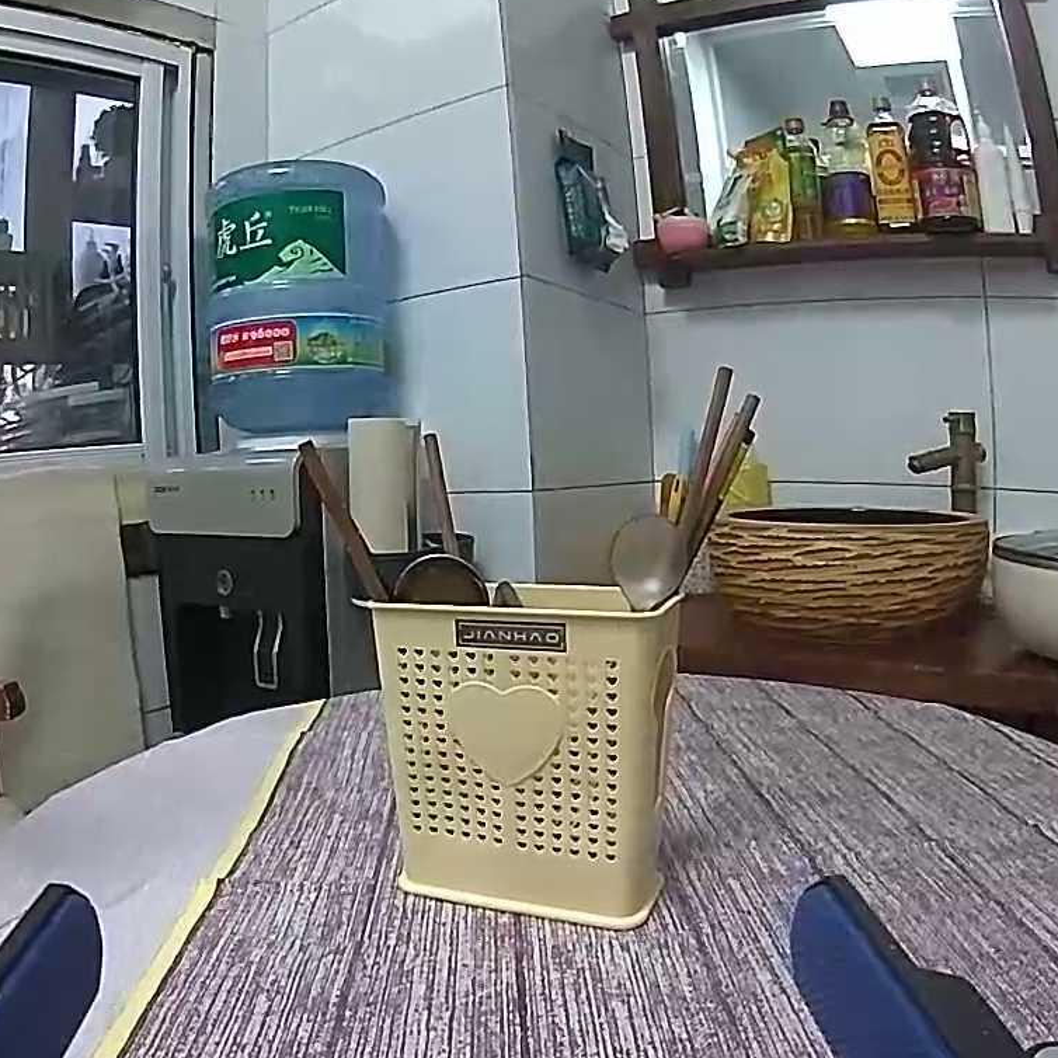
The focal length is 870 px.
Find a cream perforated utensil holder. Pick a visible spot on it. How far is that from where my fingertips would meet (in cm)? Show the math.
Where the fingertips would meet: pixel (449, 879), depth ≈ 12.9 cm
Cream perforated utensil holder: pixel (524, 717), depth ≈ 38.8 cm
Forward = object depth - fingertip depth = 38.8 - 12.9 = 25.9 cm
Right of the fingertips ≈ 3.6 cm
Down from the fingertips ≈ -0.2 cm
Total distance = sqrt(forward^2 + right^2 + down^2) = sqrt(25.9^2 + 3.6^2 + (-0.2)^2) = 26.1 cm
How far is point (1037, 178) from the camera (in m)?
0.916
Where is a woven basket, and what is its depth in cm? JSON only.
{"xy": [820, 573], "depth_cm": 90.6}
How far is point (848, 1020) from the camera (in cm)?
9.3
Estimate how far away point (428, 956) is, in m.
0.379
